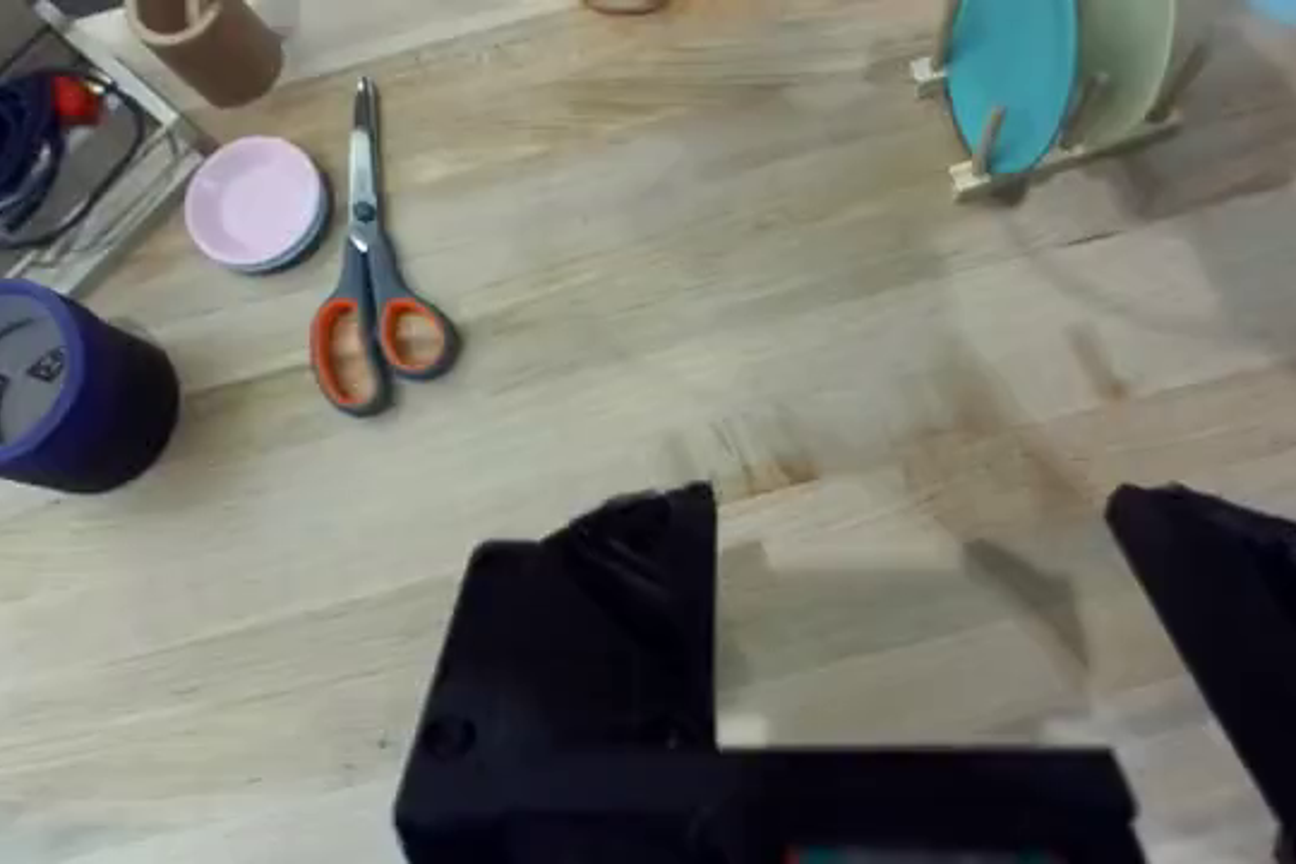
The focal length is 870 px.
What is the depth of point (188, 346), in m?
0.502
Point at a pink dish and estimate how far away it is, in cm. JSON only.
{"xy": [255, 202], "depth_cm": 50.7}
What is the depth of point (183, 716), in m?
0.455
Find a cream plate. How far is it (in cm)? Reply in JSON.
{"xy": [1124, 61], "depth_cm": 41.1}
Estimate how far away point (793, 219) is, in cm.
48.9
